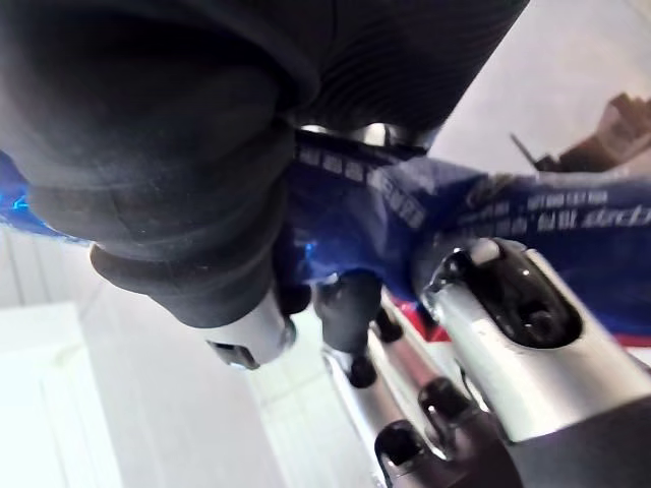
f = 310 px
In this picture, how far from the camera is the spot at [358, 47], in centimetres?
6.6 cm.
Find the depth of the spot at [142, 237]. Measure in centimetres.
I'd estimate 5.7 cm.
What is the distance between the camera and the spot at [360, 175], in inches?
Its depth is about 3.6 in.
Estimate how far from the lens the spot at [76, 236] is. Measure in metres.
It's roughly 0.062 m from the lens.
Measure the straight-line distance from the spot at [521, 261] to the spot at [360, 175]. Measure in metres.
Looks like 0.048 m.
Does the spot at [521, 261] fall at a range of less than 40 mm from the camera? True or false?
False.
